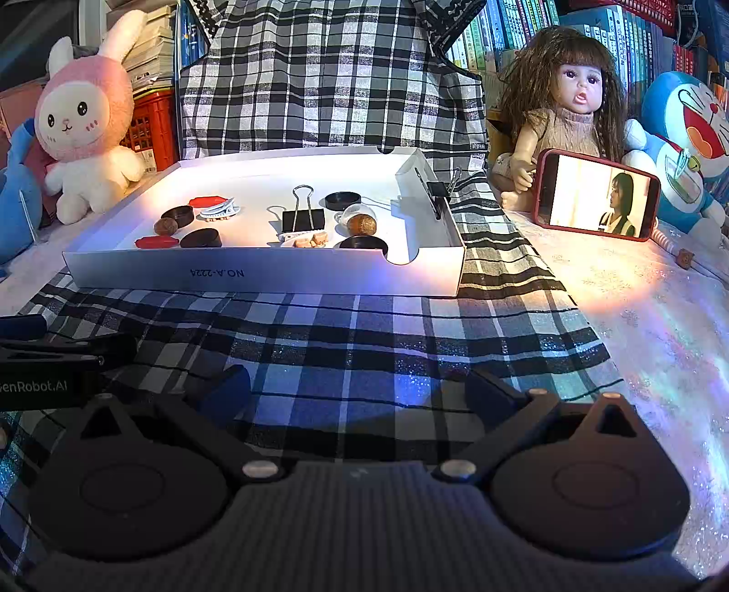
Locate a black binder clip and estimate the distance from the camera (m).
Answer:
(303,220), 0.261 m

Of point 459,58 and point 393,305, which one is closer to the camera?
point 393,305

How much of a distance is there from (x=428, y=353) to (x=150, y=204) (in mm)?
329

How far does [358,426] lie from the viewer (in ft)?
0.443

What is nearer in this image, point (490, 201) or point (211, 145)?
point (490, 201)

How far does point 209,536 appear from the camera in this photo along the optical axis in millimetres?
36

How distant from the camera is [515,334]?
17.7 centimetres

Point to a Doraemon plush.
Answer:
(687, 137)

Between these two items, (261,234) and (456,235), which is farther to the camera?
(261,234)

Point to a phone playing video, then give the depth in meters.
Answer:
[596,196], 0.277 meters

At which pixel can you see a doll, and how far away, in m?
(569, 105), 0.285 m

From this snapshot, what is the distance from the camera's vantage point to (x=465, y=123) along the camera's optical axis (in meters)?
0.354

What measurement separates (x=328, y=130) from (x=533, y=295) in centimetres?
30.3

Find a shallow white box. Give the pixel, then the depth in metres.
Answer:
(274, 273), 0.198 metres

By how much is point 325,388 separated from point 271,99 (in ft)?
1.165

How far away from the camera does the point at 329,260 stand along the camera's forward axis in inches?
7.50

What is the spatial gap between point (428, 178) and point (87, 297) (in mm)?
314

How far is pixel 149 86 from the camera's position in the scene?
0.352 metres

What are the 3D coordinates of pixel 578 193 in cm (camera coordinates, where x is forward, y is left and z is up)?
(27.9, -21.7, 9.6)

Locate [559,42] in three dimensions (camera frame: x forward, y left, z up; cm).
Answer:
(24.7, -21.6, 26.8)

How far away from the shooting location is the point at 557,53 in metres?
0.251

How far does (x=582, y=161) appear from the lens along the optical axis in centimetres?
26.4
